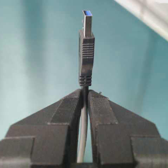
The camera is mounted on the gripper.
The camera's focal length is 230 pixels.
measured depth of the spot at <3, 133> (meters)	0.464
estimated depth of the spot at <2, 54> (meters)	0.377
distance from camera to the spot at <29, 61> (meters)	0.381
